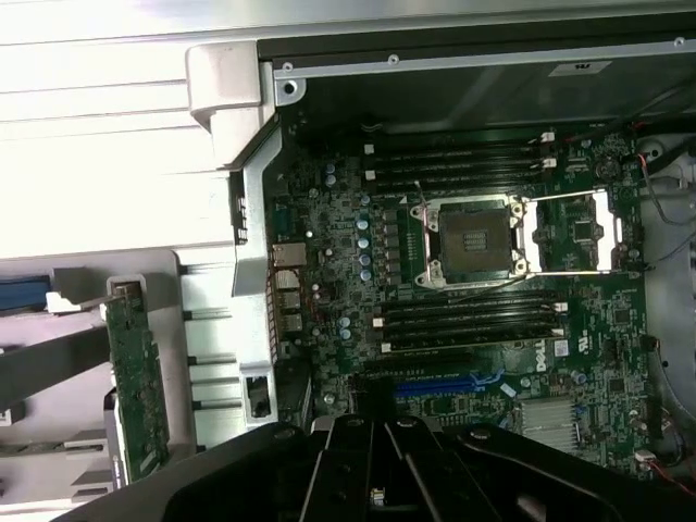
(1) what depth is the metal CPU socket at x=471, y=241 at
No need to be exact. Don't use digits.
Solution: Thirty-five centimetres.
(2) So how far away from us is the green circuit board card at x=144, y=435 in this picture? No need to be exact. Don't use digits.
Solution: Thirty-one centimetres.
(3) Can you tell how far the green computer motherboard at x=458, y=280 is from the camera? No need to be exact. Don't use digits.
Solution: Thirty-five centimetres.
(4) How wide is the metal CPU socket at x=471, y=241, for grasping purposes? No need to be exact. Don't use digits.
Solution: Six centimetres.
